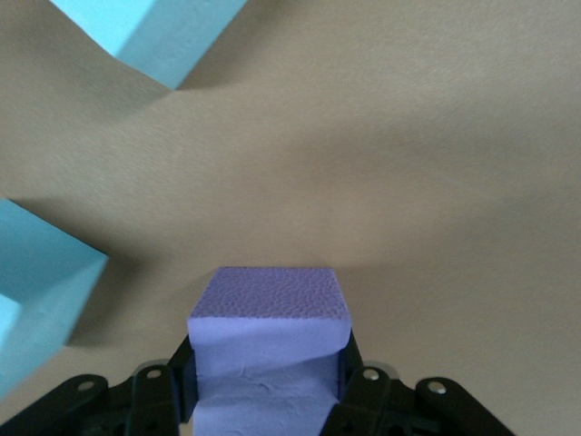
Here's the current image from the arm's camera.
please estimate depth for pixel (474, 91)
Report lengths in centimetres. Around 16.9 cm.
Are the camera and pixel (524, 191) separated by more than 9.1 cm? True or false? True.
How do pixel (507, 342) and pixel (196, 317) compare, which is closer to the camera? Pixel (196, 317).
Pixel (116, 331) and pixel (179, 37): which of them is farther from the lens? Pixel (116, 331).
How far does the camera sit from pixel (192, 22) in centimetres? Around 13.6 cm.
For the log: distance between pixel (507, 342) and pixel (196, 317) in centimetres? Around 17.1 cm.
